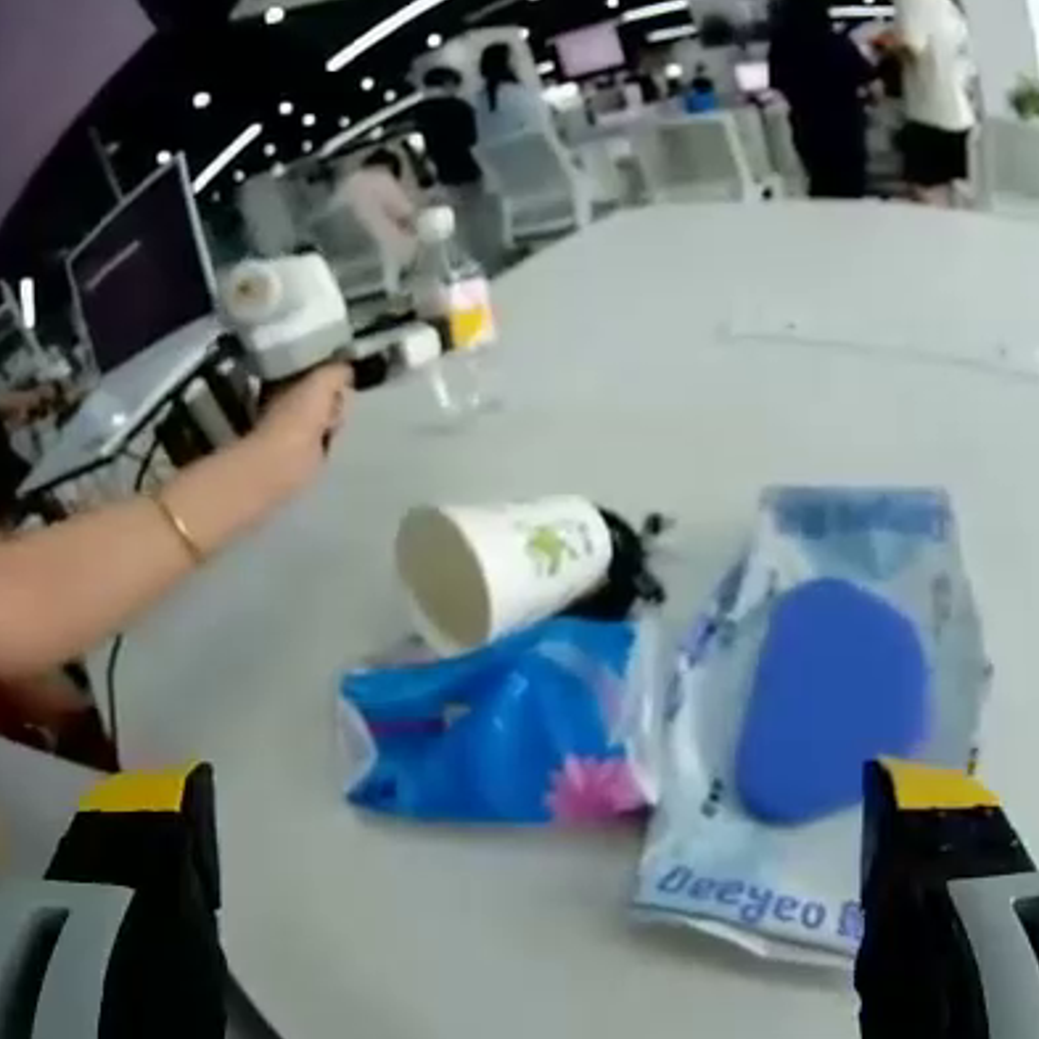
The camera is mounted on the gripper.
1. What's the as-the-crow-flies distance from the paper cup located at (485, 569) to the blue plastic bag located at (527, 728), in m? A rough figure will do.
About 0.06 m apart.
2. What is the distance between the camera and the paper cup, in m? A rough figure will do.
0.21 m.
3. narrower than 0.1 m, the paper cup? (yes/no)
yes
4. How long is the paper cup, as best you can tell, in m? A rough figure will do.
Looks like 0.09 m.
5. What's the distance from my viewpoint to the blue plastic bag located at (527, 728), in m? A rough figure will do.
Estimated at 0.20 m.
